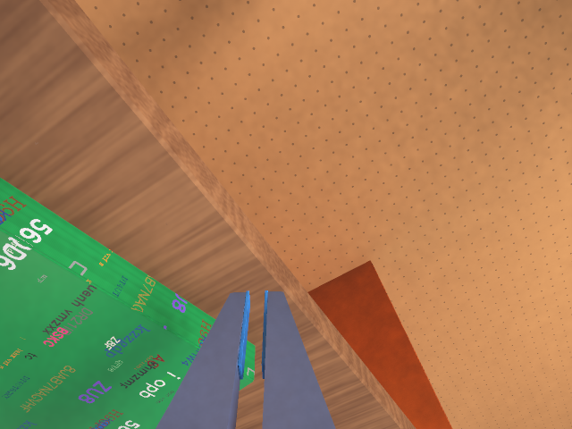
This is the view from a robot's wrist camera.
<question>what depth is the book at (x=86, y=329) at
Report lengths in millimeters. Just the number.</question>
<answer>182</answer>
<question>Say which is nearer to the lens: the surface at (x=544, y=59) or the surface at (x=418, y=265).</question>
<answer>surface at (x=544, y=59)</answer>
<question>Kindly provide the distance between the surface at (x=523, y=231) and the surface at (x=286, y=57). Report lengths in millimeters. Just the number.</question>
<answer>920</answer>
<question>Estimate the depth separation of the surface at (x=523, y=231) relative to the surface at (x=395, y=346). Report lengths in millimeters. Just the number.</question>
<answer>257</answer>
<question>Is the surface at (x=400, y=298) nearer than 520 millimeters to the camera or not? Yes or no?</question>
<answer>no</answer>
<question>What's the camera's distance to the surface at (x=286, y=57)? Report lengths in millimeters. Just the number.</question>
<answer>761</answer>
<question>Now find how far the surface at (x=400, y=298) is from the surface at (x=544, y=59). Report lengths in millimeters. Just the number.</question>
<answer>805</answer>
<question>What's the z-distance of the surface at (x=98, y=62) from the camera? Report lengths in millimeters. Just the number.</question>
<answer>145</answer>
